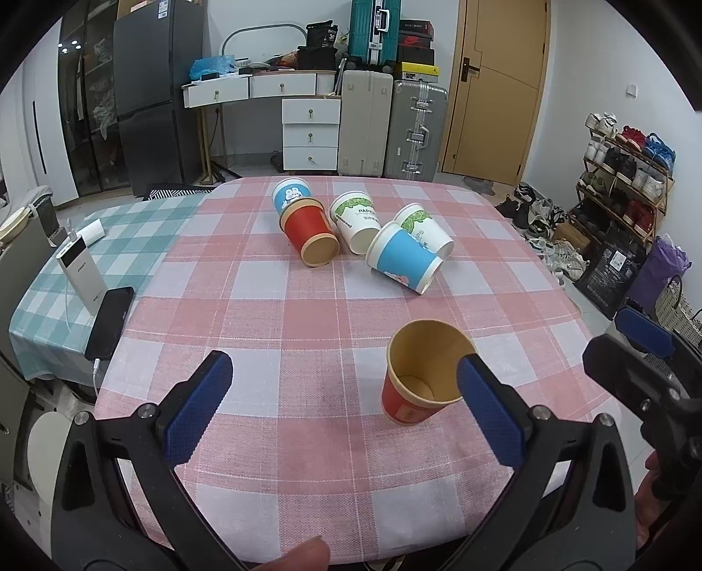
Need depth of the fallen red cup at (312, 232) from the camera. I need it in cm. about 36.1cm
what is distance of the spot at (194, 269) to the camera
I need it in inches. about 14.5in
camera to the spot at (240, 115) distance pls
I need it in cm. about 187.8cm
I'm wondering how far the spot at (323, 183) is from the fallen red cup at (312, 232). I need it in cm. about 31.6cm
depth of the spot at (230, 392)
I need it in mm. about 238mm
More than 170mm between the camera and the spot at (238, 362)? yes
